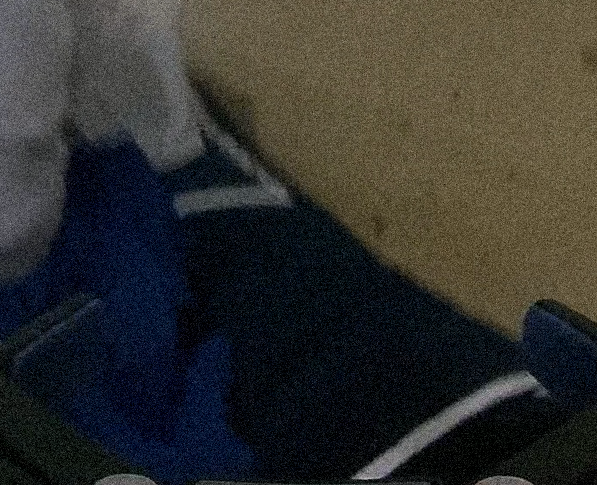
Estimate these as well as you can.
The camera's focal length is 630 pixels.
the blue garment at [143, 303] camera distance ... 18.0 inches
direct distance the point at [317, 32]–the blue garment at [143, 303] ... 15.8 inches
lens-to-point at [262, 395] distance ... 16.1 inches
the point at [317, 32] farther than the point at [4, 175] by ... 10.9 inches
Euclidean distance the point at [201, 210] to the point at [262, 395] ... 8.2 inches
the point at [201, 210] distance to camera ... 22.2 inches
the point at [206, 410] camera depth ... 15.6 inches
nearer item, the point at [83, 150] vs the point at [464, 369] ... the point at [464, 369]
